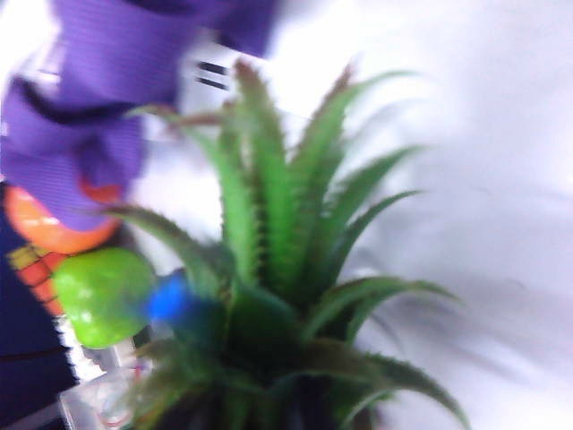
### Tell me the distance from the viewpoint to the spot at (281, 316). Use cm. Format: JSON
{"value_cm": 8.4}

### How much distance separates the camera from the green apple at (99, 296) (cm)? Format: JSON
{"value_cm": 30.4}

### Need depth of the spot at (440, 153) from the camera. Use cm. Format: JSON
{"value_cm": 10.7}

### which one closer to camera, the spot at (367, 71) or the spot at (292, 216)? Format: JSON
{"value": "spot at (292, 216)"}

